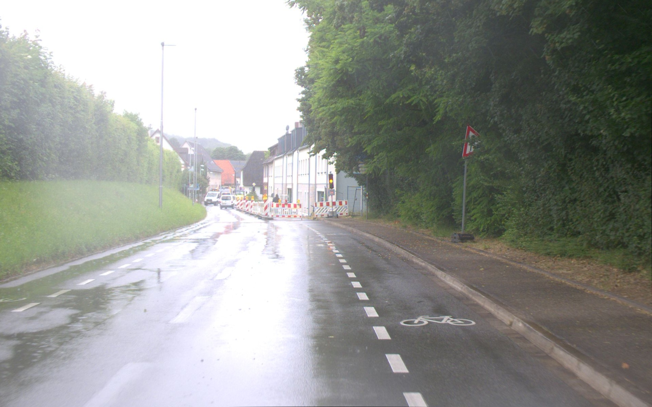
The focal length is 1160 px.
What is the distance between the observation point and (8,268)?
61.1ft

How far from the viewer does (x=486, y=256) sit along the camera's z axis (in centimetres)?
2279

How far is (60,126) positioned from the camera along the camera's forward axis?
38.9 m

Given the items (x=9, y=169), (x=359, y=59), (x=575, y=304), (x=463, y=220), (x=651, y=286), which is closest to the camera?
(x=575, y=304)

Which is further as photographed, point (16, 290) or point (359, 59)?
point (359, 59)

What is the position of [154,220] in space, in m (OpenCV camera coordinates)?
(-5.56, 0.69, 38.22)

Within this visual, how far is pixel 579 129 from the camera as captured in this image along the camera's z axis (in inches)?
714

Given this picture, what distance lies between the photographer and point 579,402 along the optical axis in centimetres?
816

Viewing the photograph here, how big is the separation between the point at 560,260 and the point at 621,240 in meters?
2.93

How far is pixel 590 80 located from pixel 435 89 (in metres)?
14.2

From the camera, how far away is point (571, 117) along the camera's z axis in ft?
60.7

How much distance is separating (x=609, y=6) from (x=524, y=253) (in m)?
10.5

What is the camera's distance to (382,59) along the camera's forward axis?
29.1 metres

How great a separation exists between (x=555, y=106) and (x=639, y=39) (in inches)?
182

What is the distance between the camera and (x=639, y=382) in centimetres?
836

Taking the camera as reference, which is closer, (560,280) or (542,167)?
(560,280)

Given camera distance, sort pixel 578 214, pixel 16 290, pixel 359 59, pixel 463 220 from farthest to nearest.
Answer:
1. pixel 463 220
2. pixel 359 59
3. pixel 578 214
4. pixel 16 290

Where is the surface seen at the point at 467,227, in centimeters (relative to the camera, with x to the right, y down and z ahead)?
(434, 84, 3505)

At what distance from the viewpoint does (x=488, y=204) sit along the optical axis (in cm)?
3092

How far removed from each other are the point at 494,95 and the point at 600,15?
1245cm

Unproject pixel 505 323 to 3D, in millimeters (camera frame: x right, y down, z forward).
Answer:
(1991, 1352, 12786)

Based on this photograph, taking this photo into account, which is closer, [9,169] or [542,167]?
[542,167]

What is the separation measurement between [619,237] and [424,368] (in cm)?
915
